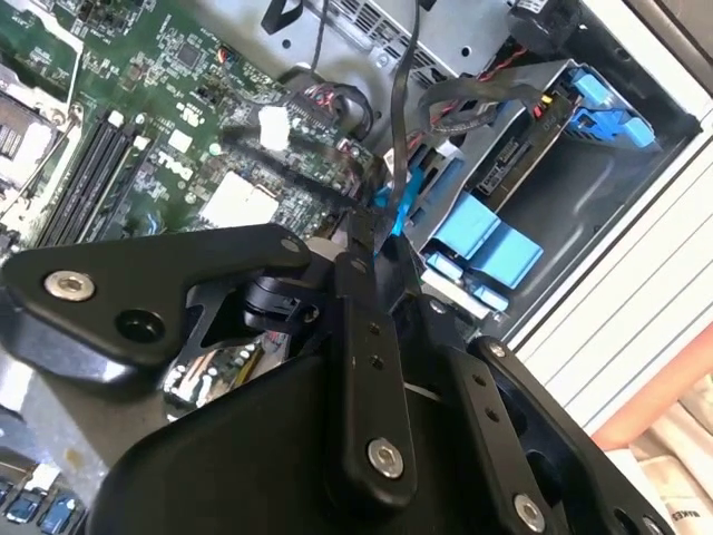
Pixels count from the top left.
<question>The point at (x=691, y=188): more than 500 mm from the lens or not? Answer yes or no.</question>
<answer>no</answer>
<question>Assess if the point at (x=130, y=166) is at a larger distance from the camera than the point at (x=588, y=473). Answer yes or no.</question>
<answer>yes</answer>
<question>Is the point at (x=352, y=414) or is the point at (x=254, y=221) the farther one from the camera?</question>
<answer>the point at (x=254, y=221)</answer>
